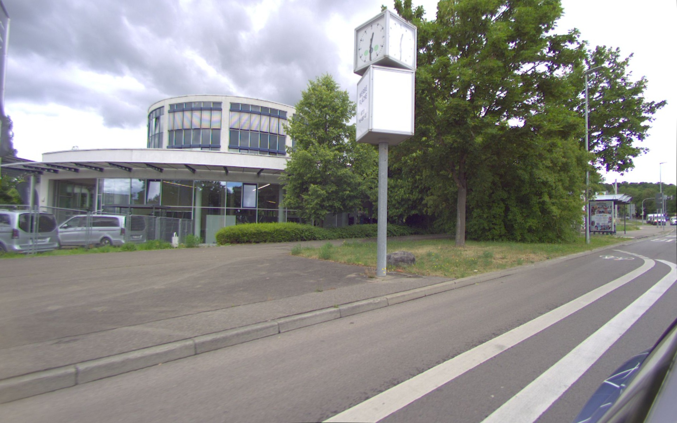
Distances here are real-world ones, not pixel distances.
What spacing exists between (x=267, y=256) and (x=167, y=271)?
11.2 feet

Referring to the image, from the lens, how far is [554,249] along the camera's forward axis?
12.1 metres

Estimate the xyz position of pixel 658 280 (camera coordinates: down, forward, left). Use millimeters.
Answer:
(1567, 7851, -7273)

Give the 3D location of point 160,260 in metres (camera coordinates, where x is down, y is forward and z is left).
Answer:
(1.44, 9.86, 4.89)

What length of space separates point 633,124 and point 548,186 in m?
9.39

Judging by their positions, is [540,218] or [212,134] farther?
[212,134]

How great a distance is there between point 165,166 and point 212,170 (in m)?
2.92

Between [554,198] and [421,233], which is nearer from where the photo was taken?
[554,198]

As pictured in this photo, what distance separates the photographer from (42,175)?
25.7 meters

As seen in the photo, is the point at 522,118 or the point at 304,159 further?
the point at 304,159

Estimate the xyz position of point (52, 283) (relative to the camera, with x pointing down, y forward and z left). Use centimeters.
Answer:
(137, 654, 527)

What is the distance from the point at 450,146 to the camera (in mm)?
11971

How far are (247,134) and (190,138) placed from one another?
539cm

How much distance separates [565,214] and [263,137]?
2665 centimetres

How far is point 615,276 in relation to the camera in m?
8.14

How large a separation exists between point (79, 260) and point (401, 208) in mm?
17217

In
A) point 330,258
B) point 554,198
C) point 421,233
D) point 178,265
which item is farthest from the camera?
point 421,233

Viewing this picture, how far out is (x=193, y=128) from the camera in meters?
33.5

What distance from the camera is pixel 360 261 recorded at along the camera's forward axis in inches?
361

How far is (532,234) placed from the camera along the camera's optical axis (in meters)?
15.5

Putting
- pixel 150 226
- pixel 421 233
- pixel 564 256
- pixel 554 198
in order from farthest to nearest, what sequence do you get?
pixel 421 233, pixel 150 226, pixel 554 198, pixel 564 256

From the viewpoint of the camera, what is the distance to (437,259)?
9.10 m

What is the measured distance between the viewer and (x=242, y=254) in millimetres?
11306
